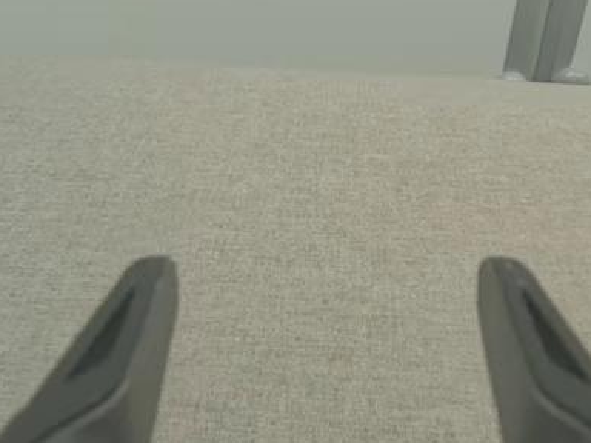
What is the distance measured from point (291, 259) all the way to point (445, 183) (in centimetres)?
8.4

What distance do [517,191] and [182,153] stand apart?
145 mm

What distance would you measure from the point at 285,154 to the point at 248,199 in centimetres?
4.1

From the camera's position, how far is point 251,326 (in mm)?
243

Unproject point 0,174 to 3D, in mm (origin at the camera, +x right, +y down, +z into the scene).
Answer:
(-122, -20, 316)

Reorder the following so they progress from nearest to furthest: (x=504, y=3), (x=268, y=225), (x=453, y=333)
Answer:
(x=453, y=333), (x=268, y=225), (x=504, y=3)

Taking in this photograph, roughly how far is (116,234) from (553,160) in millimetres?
194

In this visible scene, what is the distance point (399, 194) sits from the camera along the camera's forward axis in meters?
0.31

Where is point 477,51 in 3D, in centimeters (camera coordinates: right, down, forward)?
(18.2, -16.9, 73.9)

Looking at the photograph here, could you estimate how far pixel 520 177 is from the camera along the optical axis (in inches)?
12.62

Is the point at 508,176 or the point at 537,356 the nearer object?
the point at 537,356

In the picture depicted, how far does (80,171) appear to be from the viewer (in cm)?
31.8

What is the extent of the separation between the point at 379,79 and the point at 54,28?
43.8cm

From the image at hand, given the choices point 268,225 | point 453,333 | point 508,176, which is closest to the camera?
point 453,333

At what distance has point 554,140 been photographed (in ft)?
1.16

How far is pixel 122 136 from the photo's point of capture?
0.35 meters

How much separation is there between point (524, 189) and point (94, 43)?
554 millimetres

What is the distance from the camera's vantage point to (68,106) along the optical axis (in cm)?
37.8

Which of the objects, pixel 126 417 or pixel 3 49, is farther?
pixel 3 49

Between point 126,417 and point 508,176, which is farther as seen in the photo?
point 508,176

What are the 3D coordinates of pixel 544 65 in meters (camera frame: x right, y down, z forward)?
(0.253, -0.159, 0.756)

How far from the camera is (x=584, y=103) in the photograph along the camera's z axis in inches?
15.83

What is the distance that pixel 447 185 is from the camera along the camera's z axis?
12.37 inches
